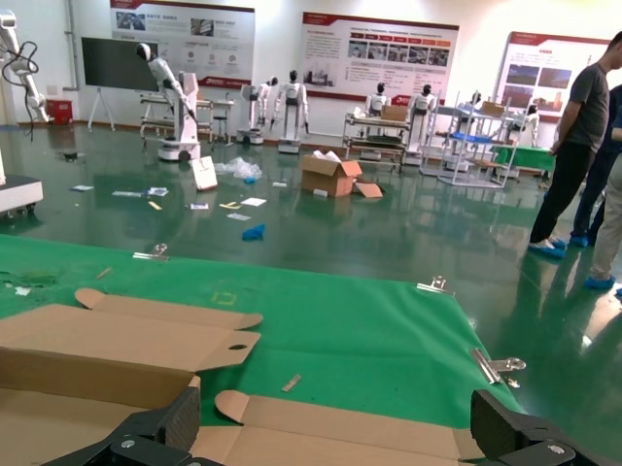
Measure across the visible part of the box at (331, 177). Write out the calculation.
True size ≈ 62.7 cm
Edge pixels: (302, 173), (353, 180)
Size in pixels = sqrt((353 - 302)^2 + (180 - 173)^2) = 51 px
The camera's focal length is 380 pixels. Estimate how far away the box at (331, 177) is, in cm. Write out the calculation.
Depth = focal length * true size / size in pixels = 380 * 62.7 / 51 = 467.2 cm
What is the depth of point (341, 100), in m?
6.54
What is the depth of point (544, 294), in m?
2.62
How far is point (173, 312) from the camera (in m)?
0.62
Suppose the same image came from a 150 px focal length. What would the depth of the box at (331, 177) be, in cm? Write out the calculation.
Depth = focal length * true size / size in pixels = 150 * 62.7 / 51 = 184.4 cm
